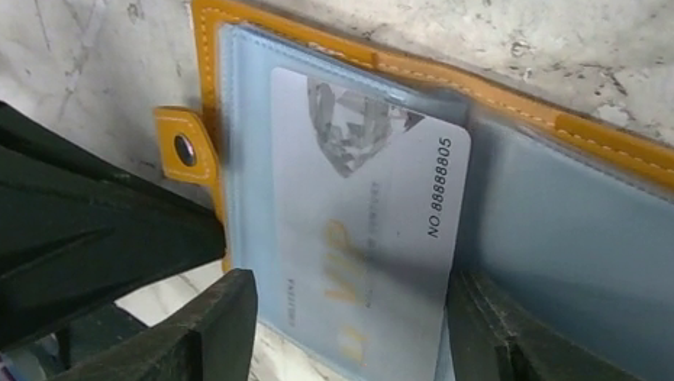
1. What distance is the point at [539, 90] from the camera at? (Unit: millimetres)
126
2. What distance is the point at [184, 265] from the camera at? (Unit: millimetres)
208
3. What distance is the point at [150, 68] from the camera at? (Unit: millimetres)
215
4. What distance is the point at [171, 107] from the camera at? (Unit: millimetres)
184
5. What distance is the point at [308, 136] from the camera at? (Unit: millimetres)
153
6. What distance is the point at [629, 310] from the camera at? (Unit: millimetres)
121
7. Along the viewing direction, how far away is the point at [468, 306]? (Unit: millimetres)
118
